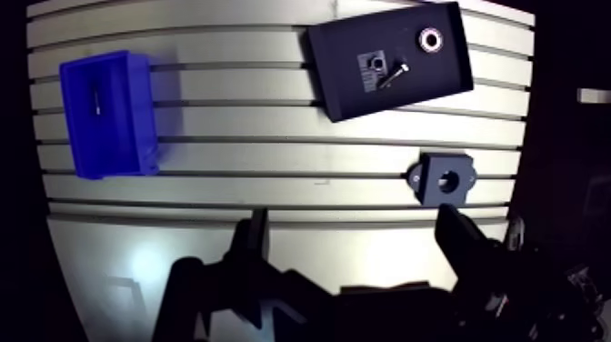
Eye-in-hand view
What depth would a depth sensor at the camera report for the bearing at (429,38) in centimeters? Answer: 42 cm
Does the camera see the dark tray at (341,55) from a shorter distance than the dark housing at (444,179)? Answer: Yes
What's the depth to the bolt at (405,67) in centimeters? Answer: 42 cm
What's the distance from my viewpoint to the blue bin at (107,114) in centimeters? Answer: 45 cm
